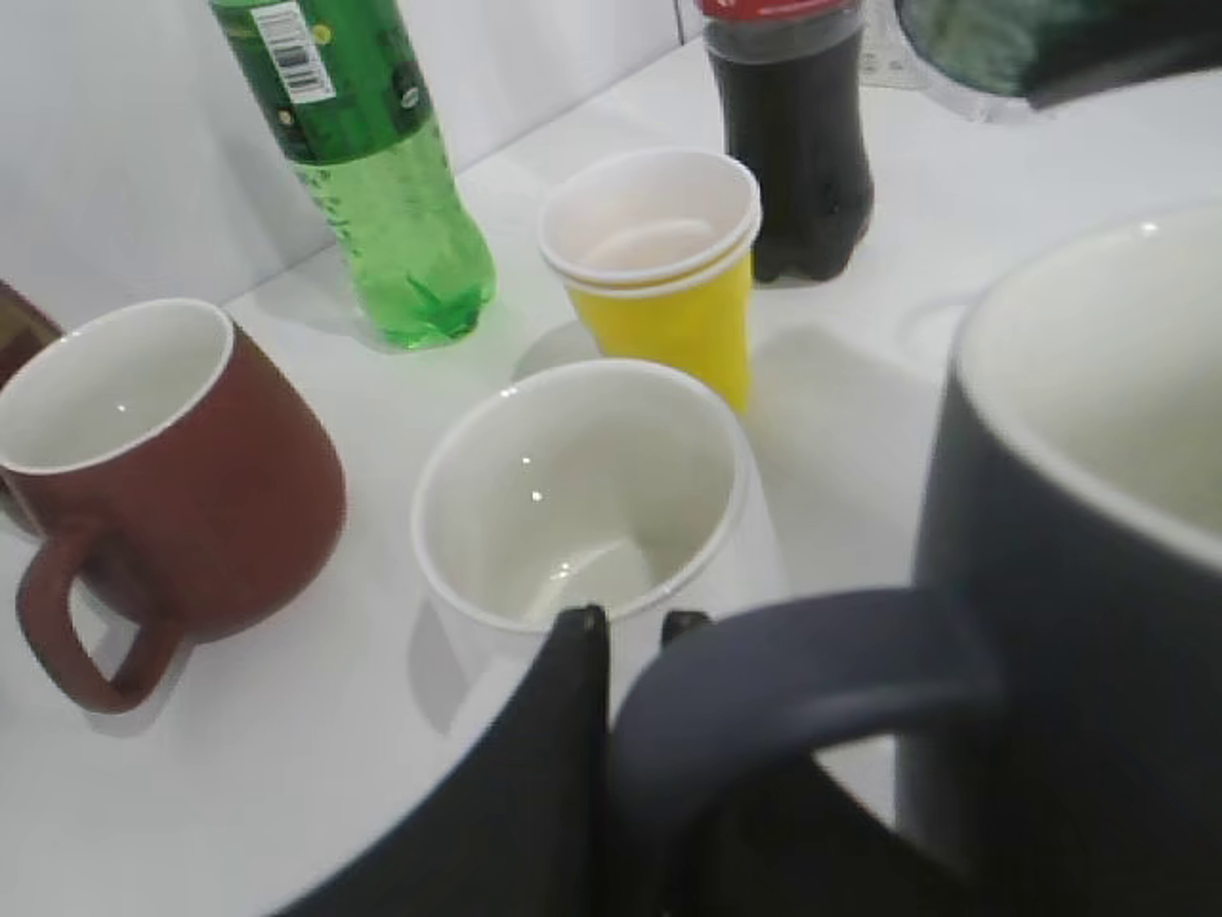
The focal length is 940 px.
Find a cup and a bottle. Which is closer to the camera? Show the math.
Cup: pixel (176, 476), depth ≈ 27.1 cm
Bottle: pixel (329, 65), depth ≈ 31.8 cm
Comparison: 27.1 < 31.8
Closer to the camera: cup
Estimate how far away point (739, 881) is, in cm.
6.4
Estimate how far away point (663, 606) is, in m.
0.193
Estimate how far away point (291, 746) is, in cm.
28.2
